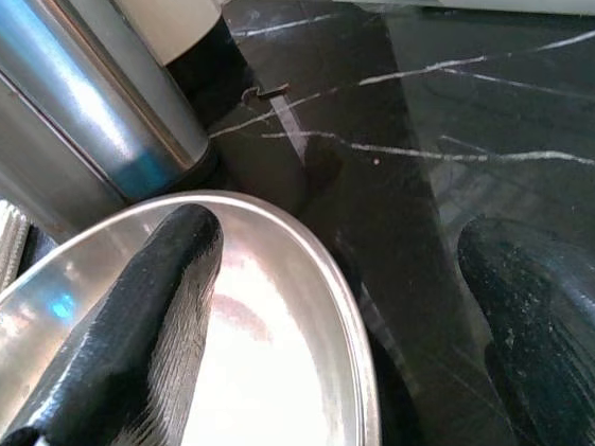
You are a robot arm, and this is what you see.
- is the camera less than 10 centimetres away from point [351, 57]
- no
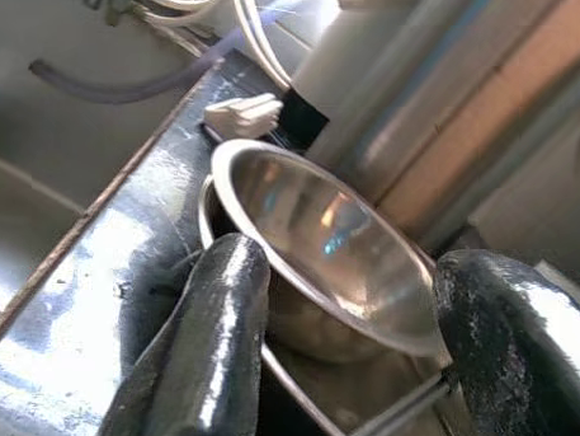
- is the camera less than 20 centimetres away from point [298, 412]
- yes
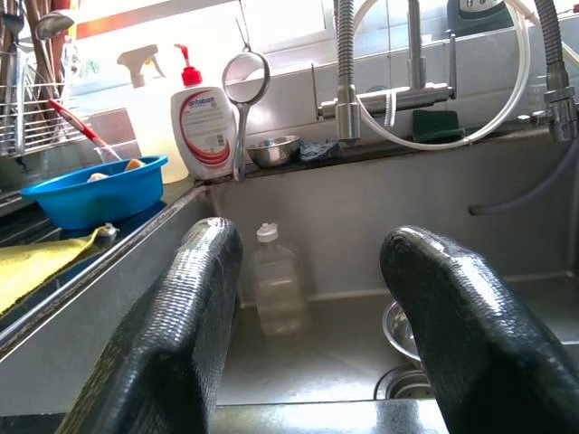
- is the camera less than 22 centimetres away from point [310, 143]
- no
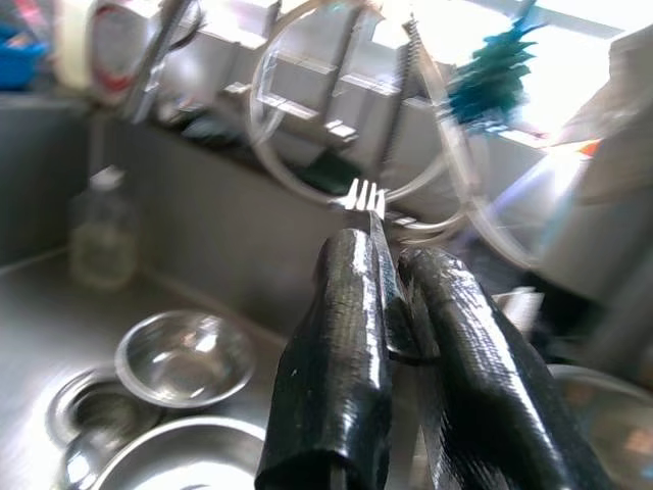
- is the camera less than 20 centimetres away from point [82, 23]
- no
